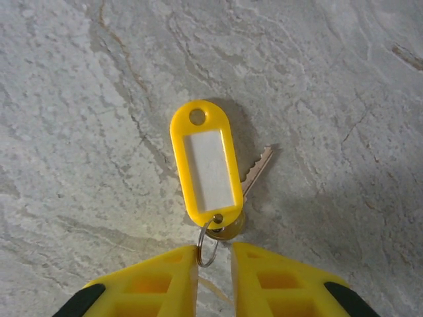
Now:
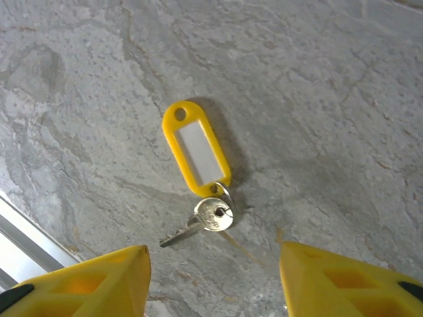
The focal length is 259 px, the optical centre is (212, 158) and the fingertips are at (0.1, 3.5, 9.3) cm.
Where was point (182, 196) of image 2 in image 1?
[161, 241]
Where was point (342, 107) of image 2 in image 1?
[342, 147]
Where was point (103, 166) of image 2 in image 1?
[39, 201]
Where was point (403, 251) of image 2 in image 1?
[377, 286]
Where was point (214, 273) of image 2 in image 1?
out of view
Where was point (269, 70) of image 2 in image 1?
[278, 98]
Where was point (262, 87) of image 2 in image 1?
[269, 115]
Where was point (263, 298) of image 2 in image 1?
out of view
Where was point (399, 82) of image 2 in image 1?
[389, 128]
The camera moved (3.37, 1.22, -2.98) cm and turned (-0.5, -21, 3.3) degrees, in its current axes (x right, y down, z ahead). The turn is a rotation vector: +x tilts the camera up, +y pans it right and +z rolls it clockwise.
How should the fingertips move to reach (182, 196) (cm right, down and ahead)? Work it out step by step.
Same point in image 1: (161, 241)
Lens distortion: small
With the camera's turn undone = (161, 241) rotated by (0.5, 21, -3.3) degrees = (262, 238)
Shift in x = 262 − 182 = 80 px
Pixels from centre = 262 − 212 = 50 px
Depth = (focal length × move right − pixels from centre × move ahead) / shift = (259 × 3.37 − 50 × (-2.98)) / 80 = (872.83 − (-149)) / 80 = 1021.83 / 80 = 12.8 cm
Right of the camera = (x − centre x) × depth / focal length = (182 − 212) × 12.8 / 259 = -1.5 cm
Down from the camera = (y − centre y) × depth / focal length = (196 − 158) × 12.8 / 259 = 1.9 cm
Offset = (right, down, depth) − fingertips = (-1.5, 1.9, 12.8) − (0.1, 3.5, 9.3) = (-1.6, -1.6, 3.5) cm
Is that point where the fingertips would close? no
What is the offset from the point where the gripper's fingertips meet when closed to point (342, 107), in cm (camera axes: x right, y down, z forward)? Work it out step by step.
Same point in image 1: (342, 147)
Lens distortion: small
With the camera's turn undone = (342, 147) rotated by (0.5, 21, -3.3) degrees = (495, 127)
Shift in x = 495 − 342 = 153 px
Pixels from centre = 495 − 212 = 283 px
Depth = (focal length × move right − pixels from centre × move ahead) / shift = (259 × 3.37 − 283 × (-2.98)) / 153 = (872.83 − (-843.34)) / 153 = 1716.17 / 153 = 11.2 cm
Right of the camera = (x − centre x) × depth / focal length = (342 − 212) × 11.2 / 259 = 5.6 cm
Down from the camera = (y − centre y) × depth / focal length = (107 − 158) × 11.2 / 259 = -2.2 cm
Offset = (right, down, depth) − fingertips = (5.6, -2.2, 11.2) − (0.1, 3.5, 9.3) = (5.5, -5.7, 1.9) cm
Is that point where the fingertips would close? no
